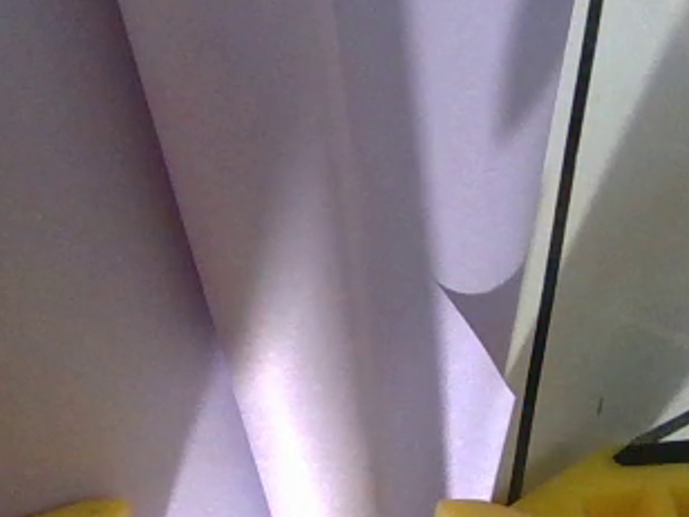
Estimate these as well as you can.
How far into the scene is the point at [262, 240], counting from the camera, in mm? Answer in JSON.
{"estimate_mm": 81}

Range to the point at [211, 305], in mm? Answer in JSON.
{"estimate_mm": 89}

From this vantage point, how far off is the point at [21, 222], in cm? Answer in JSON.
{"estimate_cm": 7.5}

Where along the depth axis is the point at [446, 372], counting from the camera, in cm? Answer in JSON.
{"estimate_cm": 12.9}

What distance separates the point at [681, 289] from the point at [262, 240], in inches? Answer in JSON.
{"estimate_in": 4.9}

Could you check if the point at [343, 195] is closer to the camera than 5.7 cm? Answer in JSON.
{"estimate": false}

